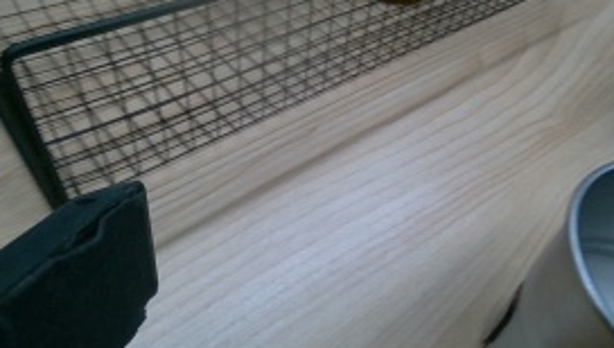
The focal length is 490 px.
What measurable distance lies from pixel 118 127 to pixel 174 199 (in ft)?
0.174

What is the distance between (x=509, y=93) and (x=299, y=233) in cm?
16.2

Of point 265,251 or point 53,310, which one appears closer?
point 53,310

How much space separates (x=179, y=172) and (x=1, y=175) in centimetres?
7.5

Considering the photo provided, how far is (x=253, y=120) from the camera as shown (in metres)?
0.253

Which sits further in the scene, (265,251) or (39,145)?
(265,251)

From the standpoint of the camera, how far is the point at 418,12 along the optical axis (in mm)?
333

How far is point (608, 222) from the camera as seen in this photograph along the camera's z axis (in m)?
0.157

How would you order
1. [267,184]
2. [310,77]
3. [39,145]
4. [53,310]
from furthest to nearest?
[310,77]
[267,184]
[39,145]
[53,310]

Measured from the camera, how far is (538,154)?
0.833 ft

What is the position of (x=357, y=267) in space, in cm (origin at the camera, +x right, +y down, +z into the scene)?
(2.2, 3.9, 20.6)

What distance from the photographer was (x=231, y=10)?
31.6 centimetres

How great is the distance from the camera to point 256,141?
0.806 feet

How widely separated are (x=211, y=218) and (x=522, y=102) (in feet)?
0.630

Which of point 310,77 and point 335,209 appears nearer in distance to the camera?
point 335,209

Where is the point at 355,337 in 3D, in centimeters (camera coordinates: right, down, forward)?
(1.9, 6.3, 18.6)

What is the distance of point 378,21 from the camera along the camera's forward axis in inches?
12.67

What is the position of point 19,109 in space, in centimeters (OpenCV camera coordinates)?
(-9.3, -2.1, 16.3)

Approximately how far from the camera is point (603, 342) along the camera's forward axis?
0.106m

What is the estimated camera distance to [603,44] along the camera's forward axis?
333mm

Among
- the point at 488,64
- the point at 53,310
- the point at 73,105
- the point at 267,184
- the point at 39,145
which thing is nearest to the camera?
the point at 53,310

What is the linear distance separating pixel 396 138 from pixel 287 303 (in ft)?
0.351

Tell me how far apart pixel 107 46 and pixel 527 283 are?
0.251 m
